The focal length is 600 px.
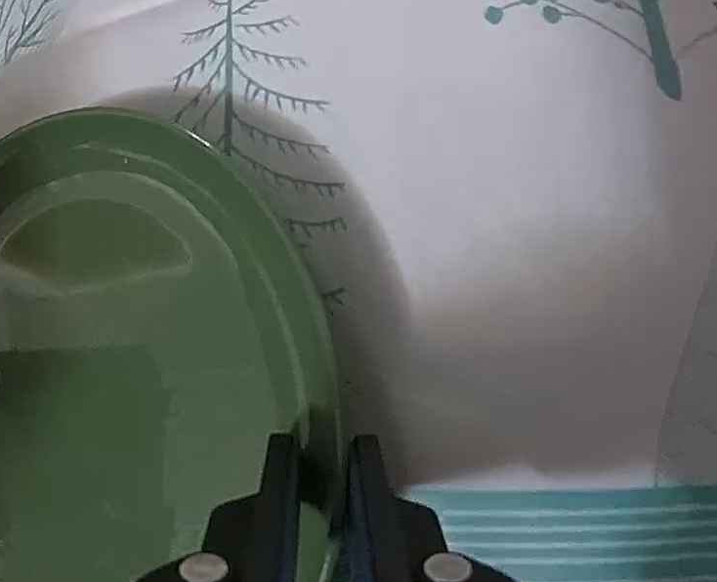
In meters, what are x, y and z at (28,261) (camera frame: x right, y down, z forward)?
(-0.099, -0.009, 0.161)

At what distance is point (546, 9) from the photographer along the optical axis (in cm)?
13.4

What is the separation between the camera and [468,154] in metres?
0.135

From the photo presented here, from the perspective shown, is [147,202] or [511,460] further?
[147,202]

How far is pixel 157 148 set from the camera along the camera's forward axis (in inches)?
5.70

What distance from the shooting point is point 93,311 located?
152 millimetres

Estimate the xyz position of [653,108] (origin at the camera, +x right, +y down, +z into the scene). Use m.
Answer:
(0.070, -0.042, 0.124)

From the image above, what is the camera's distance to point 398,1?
0.479 feet

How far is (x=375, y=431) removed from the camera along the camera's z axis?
0.435 ft

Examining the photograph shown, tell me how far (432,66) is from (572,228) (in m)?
0.053

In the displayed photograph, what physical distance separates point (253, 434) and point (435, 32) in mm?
108

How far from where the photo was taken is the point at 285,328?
13.1 cm

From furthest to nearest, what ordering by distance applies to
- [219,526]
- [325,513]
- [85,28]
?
[85,28] > [325,513] > [219,526]

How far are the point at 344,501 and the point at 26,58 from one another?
0.191 metres

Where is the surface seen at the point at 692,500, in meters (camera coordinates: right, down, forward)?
(0.073, 0.045, 0.110)

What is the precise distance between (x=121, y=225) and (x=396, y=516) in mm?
107

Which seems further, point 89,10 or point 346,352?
point 89,10

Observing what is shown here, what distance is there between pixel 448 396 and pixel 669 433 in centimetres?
5.0

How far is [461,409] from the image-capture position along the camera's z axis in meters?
0.128

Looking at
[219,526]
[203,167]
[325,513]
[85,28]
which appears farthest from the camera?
[85,28]

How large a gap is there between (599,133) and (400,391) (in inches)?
2.95

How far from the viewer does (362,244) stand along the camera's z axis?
14.0 cm
